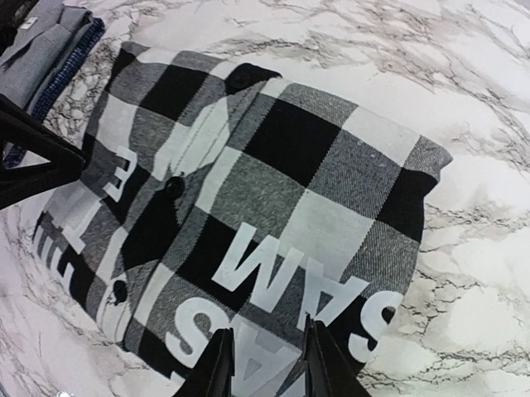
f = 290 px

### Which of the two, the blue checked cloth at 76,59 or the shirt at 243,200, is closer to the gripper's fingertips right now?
shirt

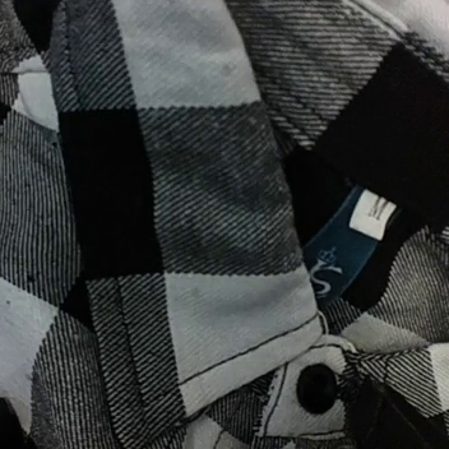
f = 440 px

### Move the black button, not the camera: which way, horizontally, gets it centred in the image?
left

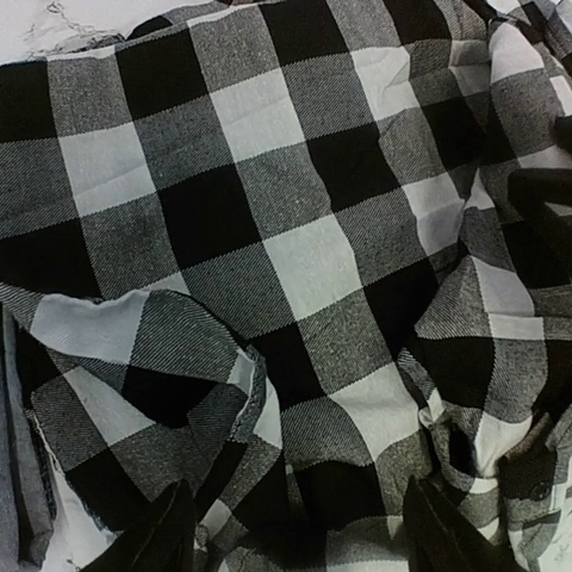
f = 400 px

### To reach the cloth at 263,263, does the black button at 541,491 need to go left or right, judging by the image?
left

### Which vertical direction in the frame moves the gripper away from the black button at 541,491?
up

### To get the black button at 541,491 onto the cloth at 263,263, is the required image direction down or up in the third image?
up

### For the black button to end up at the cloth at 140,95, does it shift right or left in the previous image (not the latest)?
left

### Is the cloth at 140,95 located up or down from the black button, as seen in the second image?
up

